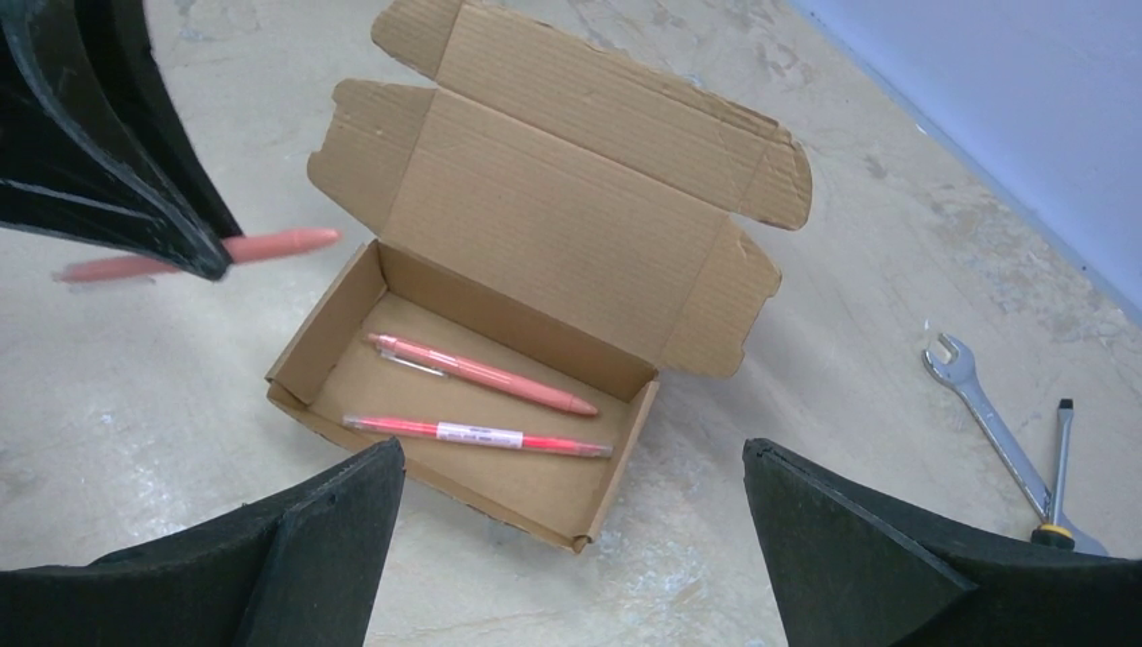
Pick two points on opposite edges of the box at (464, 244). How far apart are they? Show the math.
True size: about 24.5 cm
Opposite edges: (309, 175), (738, 365)
Size in the image = sqrt((738 - 309)^2 + (365 - 175)^2) = 469 px
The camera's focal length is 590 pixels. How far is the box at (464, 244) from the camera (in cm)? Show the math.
Distance from the camera = focal length * true size / size in the image = 590 * 24.5 / 469 = 30.8 cm
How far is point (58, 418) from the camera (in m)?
0.320
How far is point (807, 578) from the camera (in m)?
0.107
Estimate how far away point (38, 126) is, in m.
0.178
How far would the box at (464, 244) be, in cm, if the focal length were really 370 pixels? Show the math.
Distance from the camera = focal length * true size / size in the image = 370 * 24.5 / 469 = 19.3 cm
